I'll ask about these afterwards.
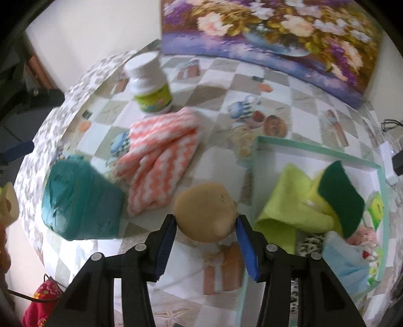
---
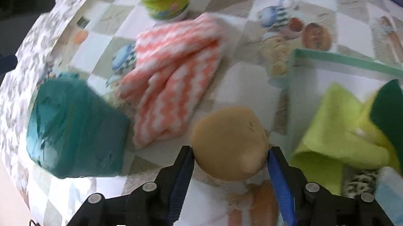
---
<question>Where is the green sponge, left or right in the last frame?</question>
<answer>right</answer>
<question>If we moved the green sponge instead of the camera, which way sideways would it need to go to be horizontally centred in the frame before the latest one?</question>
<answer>left</answer>
